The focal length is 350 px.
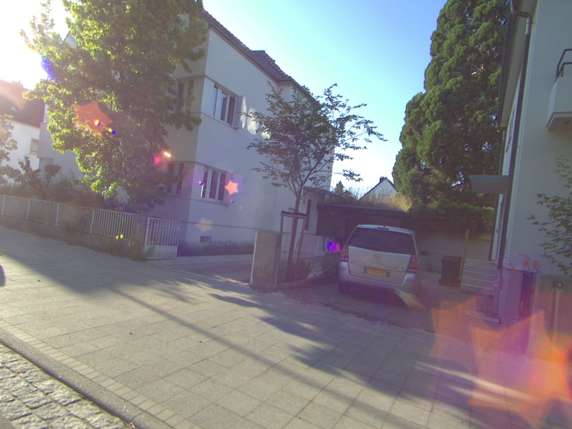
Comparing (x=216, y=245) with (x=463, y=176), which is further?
(x=463, y=176)

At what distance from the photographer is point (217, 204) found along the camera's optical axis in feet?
43.3

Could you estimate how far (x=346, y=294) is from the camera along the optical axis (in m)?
8.16

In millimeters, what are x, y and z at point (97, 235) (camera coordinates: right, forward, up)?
(-5585, 10110, -607)

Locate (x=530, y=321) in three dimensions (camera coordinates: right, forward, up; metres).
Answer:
(3.58, 5.36, -1.52)

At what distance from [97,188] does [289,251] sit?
18.4 feet

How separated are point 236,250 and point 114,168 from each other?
5.19 metres

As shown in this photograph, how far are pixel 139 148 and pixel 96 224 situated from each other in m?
2.55

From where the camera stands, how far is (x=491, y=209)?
18.3 meters

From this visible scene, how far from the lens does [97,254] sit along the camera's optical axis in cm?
903

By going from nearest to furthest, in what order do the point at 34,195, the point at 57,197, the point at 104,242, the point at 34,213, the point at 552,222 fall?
the point at 552,222 < the point at 104,242 < the point at 57,197 < the point at 34,213 < the point at 34,195

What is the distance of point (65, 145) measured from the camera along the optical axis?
9.24 m

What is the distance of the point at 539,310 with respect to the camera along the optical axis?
16.9 feet

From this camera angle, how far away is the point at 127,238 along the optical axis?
936cm

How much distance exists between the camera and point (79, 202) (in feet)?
34.0

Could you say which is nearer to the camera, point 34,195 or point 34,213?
point 34,213

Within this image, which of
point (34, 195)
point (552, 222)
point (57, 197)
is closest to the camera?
point (552, 222)

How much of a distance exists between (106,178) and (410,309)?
857 cm

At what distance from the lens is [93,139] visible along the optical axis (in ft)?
32.6

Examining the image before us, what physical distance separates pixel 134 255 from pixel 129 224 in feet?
3.19

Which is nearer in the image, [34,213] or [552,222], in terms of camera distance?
[552,222]

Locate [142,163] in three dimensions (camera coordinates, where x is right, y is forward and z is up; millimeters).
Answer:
(-4008, 9620, 1371)

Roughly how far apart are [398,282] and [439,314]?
110 centimetres
